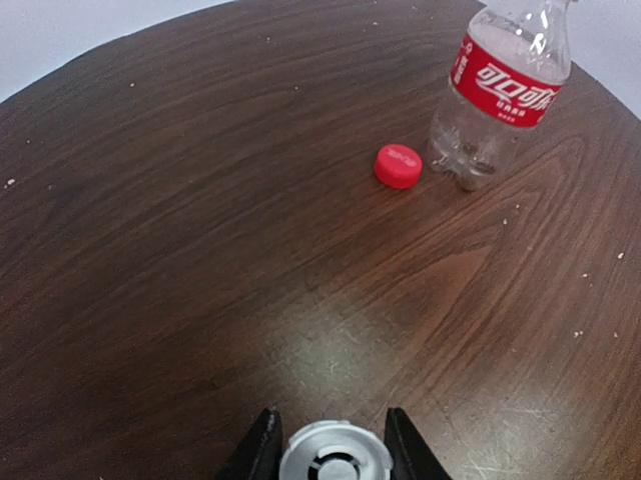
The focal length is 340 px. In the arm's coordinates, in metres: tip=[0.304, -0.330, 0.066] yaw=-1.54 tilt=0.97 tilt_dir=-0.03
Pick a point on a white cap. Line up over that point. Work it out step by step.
White cap: at (331, 449)
Going straight down, the gripper lands at: (333, 424)
Offset right in the image: about -0.002 m
Offset up in the image: about -0.007 m
Image right, in the arm's axes = (cos(yaw), sin(yaw)) = (cos(-1.54), sin(-1.54)) = (0.031, -1.000)
Image up, in the arm's axes = (-sin(yaw), cos(yaw)) = (1.000, 0.031)
Move = offset right * image right + offset up * image up = -0.002 * (0.031, -1.000) + (-0.007) * (1.000, 0.031) = (-0.007, 0.002) m
Target = tip + move = (0.304, -0.330) + (-0.007, 0.002) = (0.297, -0.328) m
Distance to move = sqrt((-0.007)^2 + 0.002^2) = 0.007 m
Lined up before the move (within 0.02 m)? 0.007 < 0.02, so yes
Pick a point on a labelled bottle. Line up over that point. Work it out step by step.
Labelled bottle: at (513, 65)
Going straight down, the gripper lands at: (333, 424)
Offset right in the image: about 0.083 m
Offset up in the image: about 0.141 m
Image right, in the arm's axes = (cos(yaw), sin(yaw)) = (cos(-1.54), sin(-1.54)) = (0.031, -1.000)
Image up, in the arm's axes = (-sin(yaw), cos(yaw)) = (1.000, 0.031)
Move = offset right * image right + offset up * image up = 0.083 * (0.031, -1.000) + 0.141 * (1.000, 0.031) = (0.144, -0.079) m
Target = tip + move = (0.304, -0.330) + (0.144, -0.079) = (0.448, -0.409) m
Distance to move = sqrt(0.144^2 + (-0.079)^2) = 0.164 m
Lined up before the move (within 0.02 m)? 0.164 >= 0.02, so no
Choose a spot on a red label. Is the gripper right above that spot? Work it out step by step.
Red label: at (506, 94)
Going straight down, the gripper lands at: (333, 424)
Offset right in the image: about 0.085 m
Offset up in the image: about 0.138 m
Image right, in the arm's axes = (cos(yaw), sin(yaw)) = (cos(-1.54), sin(-1.54)) = (0.031, -1.000)
Image up, in the arm's axes = (-sin(yaw), cos(yaw)) = (1.000, 0.031)
Move = offset right * image right + offset up * image up = 0.085 * (0.031, -1.000) + 0.138 * (1.000, 0.031) = (0.141, -0.081) m
Target = tip + move = (0.304, -0.330) + (0.141, -0.081) = (0.445, -0.411) m
Distance to move = sqrt(0.141^2 + (-0.081)^2) = 0.163 m
Lined up (within 0.02 m)? 0.163 >= 0.02, so no
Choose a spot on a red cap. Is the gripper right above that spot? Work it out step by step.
Red cap: at (399, 164)
Going straight down, the gripper lands at: (333, 424)
Offset right in the image: about 0.045 m
Offset up in the image: about 0.149 m
Image right, in the arm's axes = (cos(yaw), sin(yaw)) = (cos(-1.54), sin(-1.54)) = (0.031, -1.000)
Image up, in the arm's axes = (-sin(yaw), cos(yaw)) = (1.000, 0.031)
Move = offset right * image right + offset up * image up = 0.045 * (0.031, -1.000) + 0.149 * (1.000, 0.031) = (0.150, -0.040) m
Target = tip + move = (0.304, -0.330) + (0.150, -0.040) = (0.454, -0.370) m
Distance to move = sqrt(0.150^2 + (-0.040)^2) = 0.155 m
Lined up (within 0.02 m)? 0.155 >= 0.02, so no
